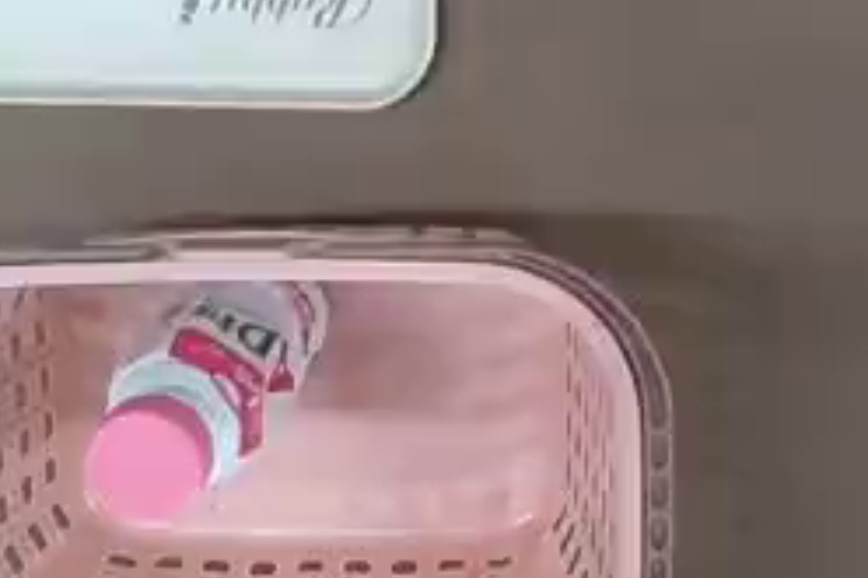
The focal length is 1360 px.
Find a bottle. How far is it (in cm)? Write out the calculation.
Location: (190, 401)
Edges: (138, 352), (265, 439)
Span in the image = sqrt((265 - 138)**2 + (439 - 352)**2) = 154 px
Physical span ~ 5.5 cm
Distance = focal length * physical span / span in the image = 1360 * 5.5 / 154 = 48.6 cm
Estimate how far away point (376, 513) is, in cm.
65.0
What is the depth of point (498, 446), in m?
0.643
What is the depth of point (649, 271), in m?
0.631
